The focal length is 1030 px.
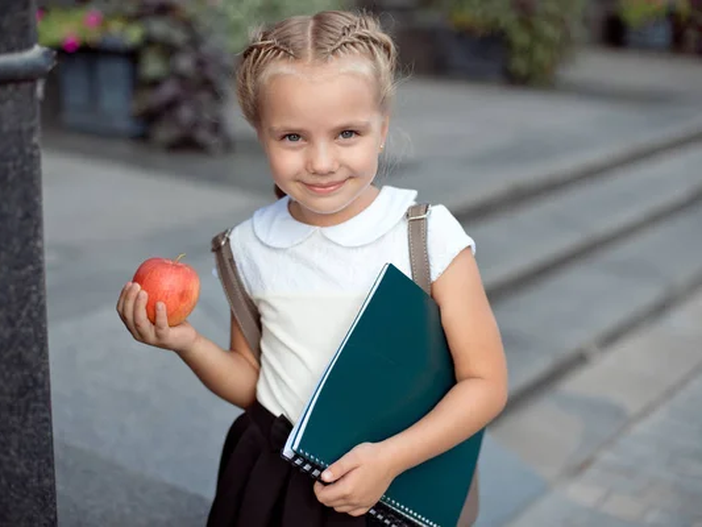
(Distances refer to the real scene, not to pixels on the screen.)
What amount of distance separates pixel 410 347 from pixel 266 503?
366 millimetres

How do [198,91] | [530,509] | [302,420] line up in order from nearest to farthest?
[302,420], [530,509], [198,91]

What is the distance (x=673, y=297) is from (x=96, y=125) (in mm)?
3851

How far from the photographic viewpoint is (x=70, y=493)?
2411mm

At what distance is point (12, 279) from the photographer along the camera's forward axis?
4.07 feet

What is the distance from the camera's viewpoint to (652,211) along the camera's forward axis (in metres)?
6.24

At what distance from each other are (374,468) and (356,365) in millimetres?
157

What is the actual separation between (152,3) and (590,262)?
123 inches

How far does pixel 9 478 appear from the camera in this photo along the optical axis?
128 cm

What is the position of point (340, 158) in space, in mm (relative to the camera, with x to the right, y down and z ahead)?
(-16, -160, 1573)

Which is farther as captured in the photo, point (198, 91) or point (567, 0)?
point (567, 0)

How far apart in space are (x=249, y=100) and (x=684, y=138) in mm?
6651

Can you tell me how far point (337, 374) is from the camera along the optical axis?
1543 mm

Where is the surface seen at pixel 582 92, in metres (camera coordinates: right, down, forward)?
(2.14, -1.58, 9.55)

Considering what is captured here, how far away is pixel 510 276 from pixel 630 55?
9.20 m

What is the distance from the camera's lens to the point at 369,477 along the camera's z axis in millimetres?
1552

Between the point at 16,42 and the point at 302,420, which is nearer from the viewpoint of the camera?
the point at 16,42

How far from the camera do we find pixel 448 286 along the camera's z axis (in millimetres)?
1657

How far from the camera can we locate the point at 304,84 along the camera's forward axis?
5.01 ft

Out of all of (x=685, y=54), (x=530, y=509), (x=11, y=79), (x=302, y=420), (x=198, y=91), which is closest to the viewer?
(x=11, y=79)

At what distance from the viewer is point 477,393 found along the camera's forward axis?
1.66m

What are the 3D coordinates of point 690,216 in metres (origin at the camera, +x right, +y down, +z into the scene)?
(2.16, -0.30, 6.57)
